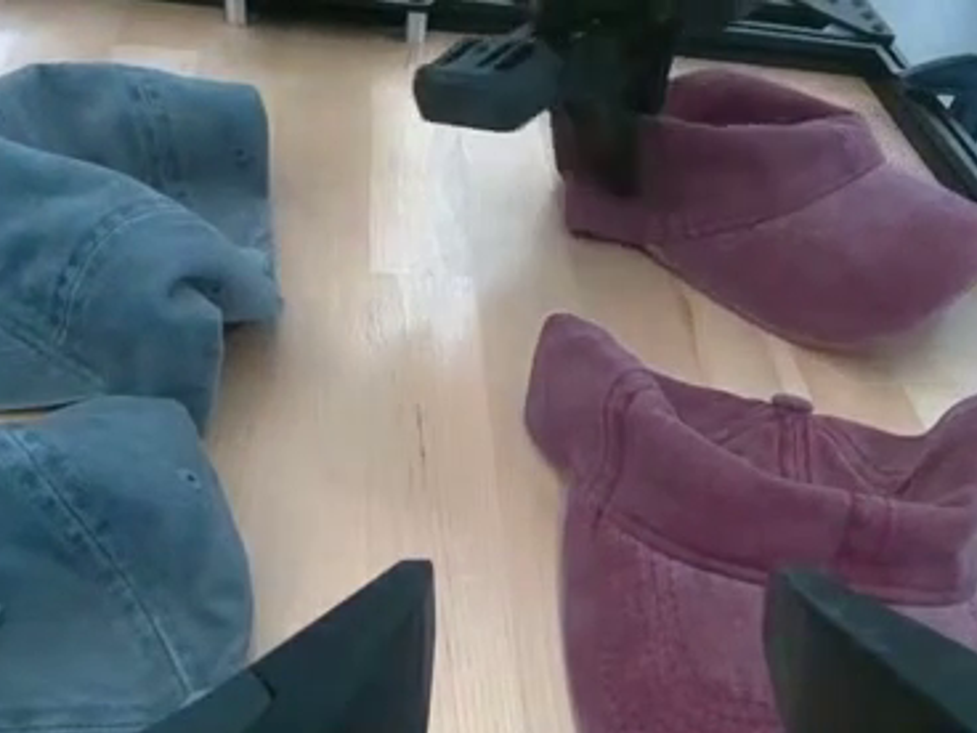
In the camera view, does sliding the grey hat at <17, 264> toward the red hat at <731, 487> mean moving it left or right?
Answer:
right
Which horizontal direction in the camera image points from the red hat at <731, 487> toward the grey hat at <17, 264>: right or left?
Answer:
left
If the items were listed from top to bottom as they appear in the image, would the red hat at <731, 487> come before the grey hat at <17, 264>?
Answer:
no
